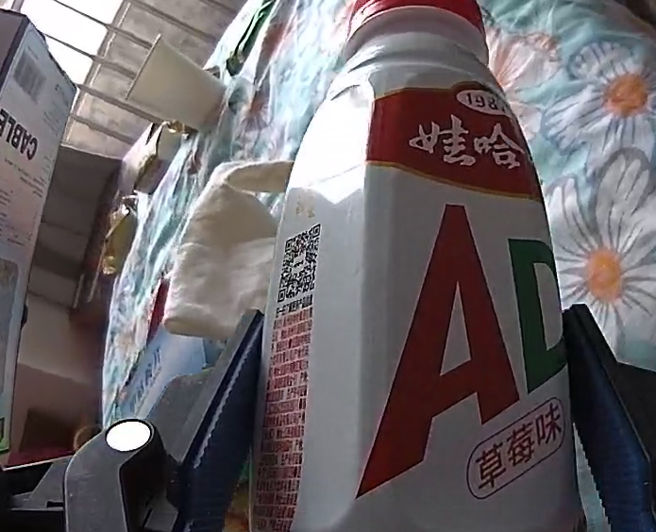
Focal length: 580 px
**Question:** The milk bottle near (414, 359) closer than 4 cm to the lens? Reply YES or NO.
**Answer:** NO

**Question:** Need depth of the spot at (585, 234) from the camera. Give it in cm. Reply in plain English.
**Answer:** The distance from the camera to the spot at (585, 234) comes out to 16.5 cm.

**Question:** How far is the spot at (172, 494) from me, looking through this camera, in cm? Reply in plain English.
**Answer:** The photo places the spot at (172, 494) at a depth of 8.3 cm.

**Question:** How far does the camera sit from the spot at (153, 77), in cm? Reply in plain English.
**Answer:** The photo places the spot at (153, 77) at a depth of 50.3 cm.

